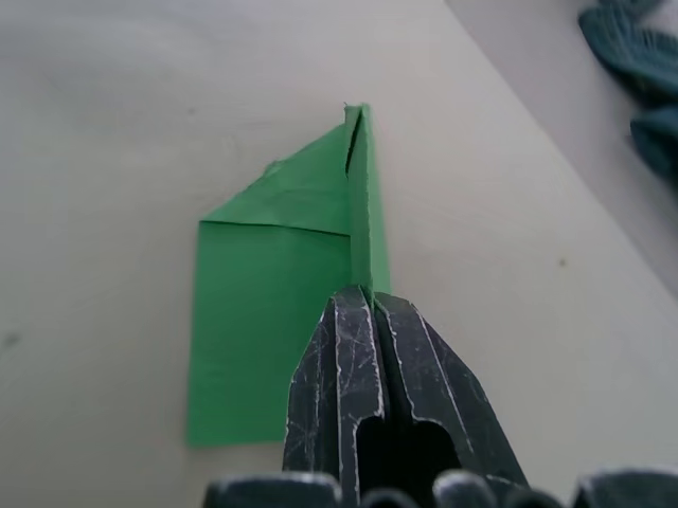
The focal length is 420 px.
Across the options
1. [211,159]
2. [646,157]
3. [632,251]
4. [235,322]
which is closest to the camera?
[235,322]

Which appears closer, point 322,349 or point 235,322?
point 322,349

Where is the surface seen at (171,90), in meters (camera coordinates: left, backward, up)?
(0.069, -0.169, 0.066)

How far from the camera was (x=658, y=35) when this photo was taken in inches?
15.59

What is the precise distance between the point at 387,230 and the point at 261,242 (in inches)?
2.22

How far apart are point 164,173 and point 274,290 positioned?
0.196ft

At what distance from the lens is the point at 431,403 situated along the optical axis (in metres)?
0.060

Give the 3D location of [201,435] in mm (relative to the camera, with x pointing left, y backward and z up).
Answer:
(38, -115, -51)

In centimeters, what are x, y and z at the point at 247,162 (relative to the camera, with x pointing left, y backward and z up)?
(3.7, -16.4, 3.5)

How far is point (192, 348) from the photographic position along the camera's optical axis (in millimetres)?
124

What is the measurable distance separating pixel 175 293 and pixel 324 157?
0.080 metres

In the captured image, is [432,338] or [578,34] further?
[578,34]

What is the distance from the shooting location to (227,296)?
0.441 feet

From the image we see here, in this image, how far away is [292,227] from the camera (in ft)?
0.476

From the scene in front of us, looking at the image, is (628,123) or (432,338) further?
(628,123)

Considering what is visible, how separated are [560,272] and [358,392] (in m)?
0.181

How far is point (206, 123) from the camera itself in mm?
167

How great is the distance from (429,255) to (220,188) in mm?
88

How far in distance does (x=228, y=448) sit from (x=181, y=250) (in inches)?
2.49

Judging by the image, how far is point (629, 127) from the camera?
0.319 metres

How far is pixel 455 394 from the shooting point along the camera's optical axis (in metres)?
0.062

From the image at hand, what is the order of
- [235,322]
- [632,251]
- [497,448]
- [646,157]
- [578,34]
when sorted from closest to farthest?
[497,448] → [235,322] → [632,251] → [646,157] → [578,34]

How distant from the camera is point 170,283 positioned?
0.431 feet
